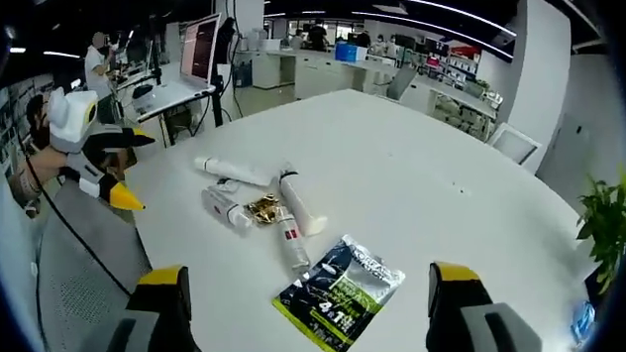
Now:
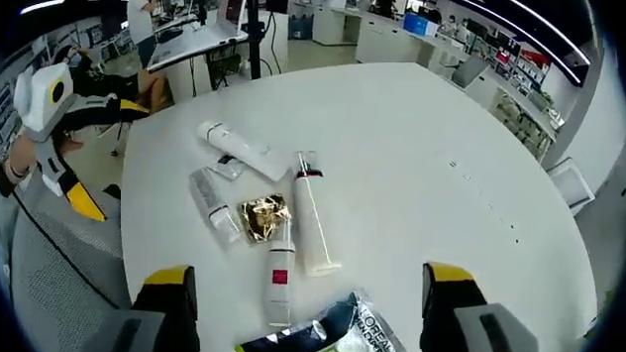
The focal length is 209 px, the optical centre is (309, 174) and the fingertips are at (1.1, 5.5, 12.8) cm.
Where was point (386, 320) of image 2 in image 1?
[373, 253]
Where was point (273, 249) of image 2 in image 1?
[281, 219]
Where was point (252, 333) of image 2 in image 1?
[280, 284]
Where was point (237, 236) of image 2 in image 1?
[249, 223]
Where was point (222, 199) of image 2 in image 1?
[233, 201]
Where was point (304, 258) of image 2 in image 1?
[300, 225]
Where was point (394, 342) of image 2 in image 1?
[386, 266]
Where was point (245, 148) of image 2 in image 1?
[236, 169]
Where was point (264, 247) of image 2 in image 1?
[272, 225]
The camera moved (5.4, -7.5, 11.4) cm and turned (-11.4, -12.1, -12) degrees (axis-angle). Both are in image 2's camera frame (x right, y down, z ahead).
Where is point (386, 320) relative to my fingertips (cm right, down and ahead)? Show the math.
In image 1: (373, 253)
Lens distortion: too large to triangulate
Estimated depth ≈ 18.1 cm
Right of the camera ≈ 8.8 cm
Down from the camera ≈ 16.5 cm
Offset = (right, down, depth) - fingertips = (8.8, 16.5, 18.1) - (1.1, 5.5, 12.8) = (7.7, 11.0, 5.3) cm
If I closed now, would that point be between the fingertips? no
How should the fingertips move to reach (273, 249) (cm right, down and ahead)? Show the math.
In image 1: (281, 219)
Lens distortion: small
Without the rotation = (281, 219) rotated by (11.4, 12.1, 12) degrees = (321, 175)
Disparity in y = 175 - 249 = -74 px
Pixels from centre = 175 - 174 = 1 px
Depth = (focal length * move down - pixels from centre * move ahead) / disparity = (209 * (-7.5) - 1 * 11.4) / (-74) = (-1567.5 - 11.4) / (-74) = -1578.9 / (-74) = 21.3 cm
Right of the camera ≈ -3.8 cm
Down from the camera ≈ 8.1 cm
Offset = (right, down, depth) - fingertips = (-3.8, 8.1, 21.3) - (1.1, 5.5, 12.8) = (-4.9, 2.6, 8.5) cm
If I closed now, would that point be between the fingertips? no
